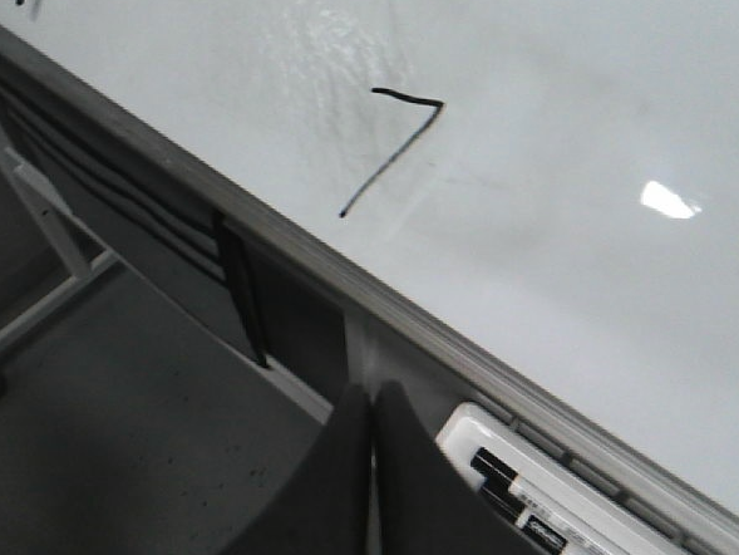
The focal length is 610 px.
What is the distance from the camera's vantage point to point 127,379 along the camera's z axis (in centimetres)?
125.4

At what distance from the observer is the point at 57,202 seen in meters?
0.925

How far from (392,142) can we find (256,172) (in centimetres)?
9.4

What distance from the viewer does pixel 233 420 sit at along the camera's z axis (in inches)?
46.97

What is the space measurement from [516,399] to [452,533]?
24.5 centimetres

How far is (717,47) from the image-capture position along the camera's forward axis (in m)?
0.237

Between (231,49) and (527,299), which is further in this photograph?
(231,49)

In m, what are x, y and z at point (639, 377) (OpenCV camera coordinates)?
(0.119, 0.044, 0.274)

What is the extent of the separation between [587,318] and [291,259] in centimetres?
16.9

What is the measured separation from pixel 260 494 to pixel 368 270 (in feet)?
2.898

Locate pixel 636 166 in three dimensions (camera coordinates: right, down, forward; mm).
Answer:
(113, -47, 260)

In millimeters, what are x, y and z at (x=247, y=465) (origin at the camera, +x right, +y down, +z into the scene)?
(-223, 343, 1142)

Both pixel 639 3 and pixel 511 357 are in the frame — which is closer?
pixel 639 3

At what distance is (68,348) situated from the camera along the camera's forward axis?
4.265 feet

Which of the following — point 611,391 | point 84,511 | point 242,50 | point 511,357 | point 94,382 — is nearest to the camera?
point 611,391

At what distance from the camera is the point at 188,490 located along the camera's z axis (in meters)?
1.124

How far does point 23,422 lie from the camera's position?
1218 mm

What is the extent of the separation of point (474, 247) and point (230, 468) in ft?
3.153

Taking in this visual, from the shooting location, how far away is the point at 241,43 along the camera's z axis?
1.177ft

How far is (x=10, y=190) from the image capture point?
1098 millimetres

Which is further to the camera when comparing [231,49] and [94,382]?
[94,382]

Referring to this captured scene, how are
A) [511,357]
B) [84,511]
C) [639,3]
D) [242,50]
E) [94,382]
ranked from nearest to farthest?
[639,3] → [511,357] → [242,50] → [84,511] → [94,382]

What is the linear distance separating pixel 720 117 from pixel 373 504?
0.225m
